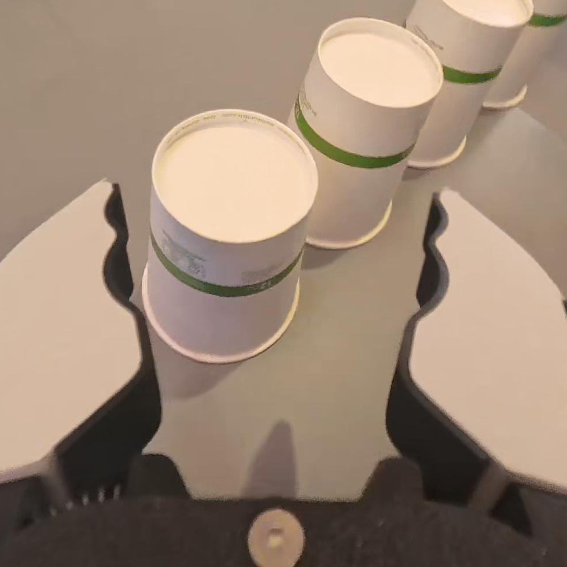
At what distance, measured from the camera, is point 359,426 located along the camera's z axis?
9.99 inches

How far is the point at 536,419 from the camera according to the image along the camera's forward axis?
0.070m

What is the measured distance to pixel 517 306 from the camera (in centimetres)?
8.7

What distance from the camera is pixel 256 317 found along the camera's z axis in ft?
0.728

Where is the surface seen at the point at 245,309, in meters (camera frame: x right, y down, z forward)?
(-0.017, 0.009, 0.210)

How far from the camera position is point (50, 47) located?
0.320m

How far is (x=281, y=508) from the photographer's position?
0.184 feet

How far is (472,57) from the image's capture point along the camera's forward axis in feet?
0.836

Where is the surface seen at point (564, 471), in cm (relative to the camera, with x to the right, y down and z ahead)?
(3.6, 2.3, 6.4)

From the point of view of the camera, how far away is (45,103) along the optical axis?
0.986ft

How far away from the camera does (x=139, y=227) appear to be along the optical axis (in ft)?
0.907
